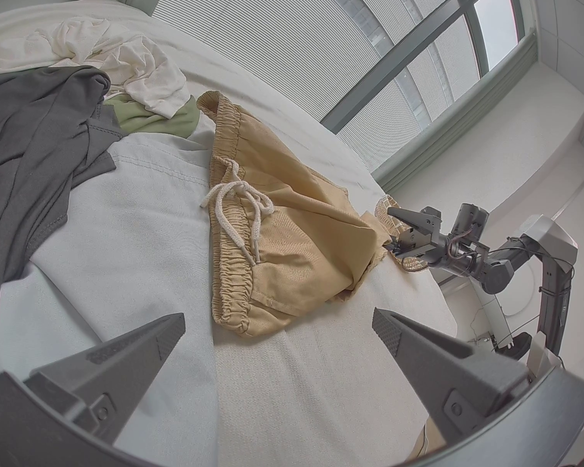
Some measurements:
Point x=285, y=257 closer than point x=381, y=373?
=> Yep
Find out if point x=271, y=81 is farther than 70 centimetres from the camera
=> Yep
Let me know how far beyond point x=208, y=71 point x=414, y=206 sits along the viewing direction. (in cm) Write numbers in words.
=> One hundred forty-four centimetres
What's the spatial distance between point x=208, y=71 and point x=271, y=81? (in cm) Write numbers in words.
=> Seventy-eight centimetres
